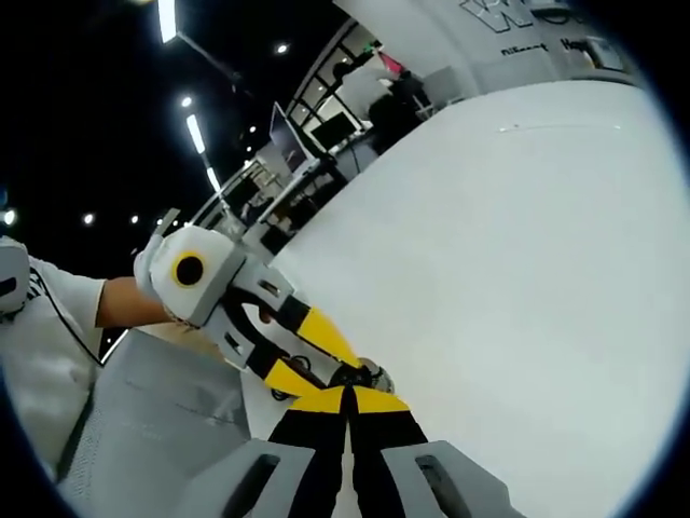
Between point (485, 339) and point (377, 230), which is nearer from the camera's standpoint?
point (485, 339)

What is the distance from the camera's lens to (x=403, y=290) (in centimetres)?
19.1

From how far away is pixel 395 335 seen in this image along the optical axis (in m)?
0.164

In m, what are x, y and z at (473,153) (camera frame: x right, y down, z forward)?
(0.198, -0.191, 0.282)

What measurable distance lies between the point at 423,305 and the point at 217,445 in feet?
0.863

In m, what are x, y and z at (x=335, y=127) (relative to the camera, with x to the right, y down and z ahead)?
(-0.146, -1.795, 2.365)

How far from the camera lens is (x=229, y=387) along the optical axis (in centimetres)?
26.6

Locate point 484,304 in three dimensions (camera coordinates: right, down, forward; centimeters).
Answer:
(8.9, 1.9, 12.9)

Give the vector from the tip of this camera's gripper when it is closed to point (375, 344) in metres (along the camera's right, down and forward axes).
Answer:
(0.017, -0.008, 0.044)

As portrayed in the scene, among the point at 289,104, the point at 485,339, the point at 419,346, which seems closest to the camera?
the point at 485,339

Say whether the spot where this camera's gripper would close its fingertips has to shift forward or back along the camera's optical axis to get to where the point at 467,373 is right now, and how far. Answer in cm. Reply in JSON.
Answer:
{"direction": "back", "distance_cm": 1.8}

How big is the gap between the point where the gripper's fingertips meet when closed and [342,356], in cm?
1.7

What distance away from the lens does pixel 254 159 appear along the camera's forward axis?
486.5cm

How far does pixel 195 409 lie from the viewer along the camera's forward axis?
19.9 centimetres

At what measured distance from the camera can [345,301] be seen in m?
0.237

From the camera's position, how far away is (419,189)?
0.313 meters

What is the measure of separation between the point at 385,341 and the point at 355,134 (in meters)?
2.979

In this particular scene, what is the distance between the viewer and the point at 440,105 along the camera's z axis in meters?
1.703

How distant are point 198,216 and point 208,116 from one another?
3.157 meters

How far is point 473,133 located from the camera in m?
0.347

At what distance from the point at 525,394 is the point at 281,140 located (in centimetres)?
92.6

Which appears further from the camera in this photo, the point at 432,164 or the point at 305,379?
the point at 432,164

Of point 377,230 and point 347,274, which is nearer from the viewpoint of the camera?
point 347,274

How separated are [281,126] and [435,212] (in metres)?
0.648

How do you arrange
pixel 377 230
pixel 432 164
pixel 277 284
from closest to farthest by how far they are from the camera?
pixel 277 284 < pixel 377 230 < pixel 432 164

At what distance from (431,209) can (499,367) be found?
0.660ft

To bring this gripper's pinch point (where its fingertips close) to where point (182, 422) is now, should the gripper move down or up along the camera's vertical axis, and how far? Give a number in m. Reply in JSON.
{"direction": "down", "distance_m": 0.107}
